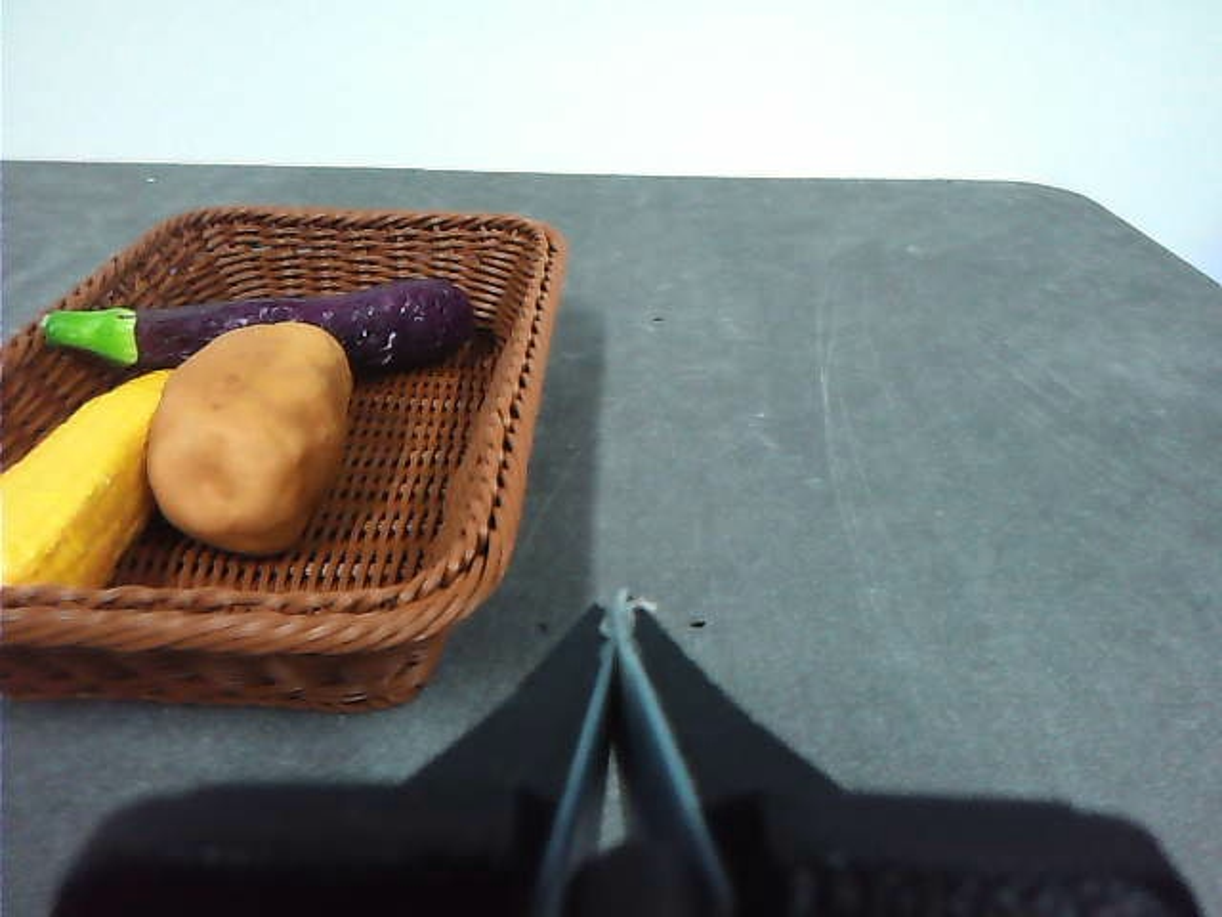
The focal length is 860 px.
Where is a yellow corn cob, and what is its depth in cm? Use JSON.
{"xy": [73, 497], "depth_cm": 25.4}
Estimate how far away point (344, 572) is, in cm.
29.3
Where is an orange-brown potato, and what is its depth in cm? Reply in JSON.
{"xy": [249, 430], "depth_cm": 26.9}
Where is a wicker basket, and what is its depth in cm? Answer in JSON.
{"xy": [333, 625], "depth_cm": 20.5}
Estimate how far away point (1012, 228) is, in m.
0.648
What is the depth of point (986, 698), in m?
0.273
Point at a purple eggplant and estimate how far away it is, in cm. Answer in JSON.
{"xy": [405, 323], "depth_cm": 37.5}
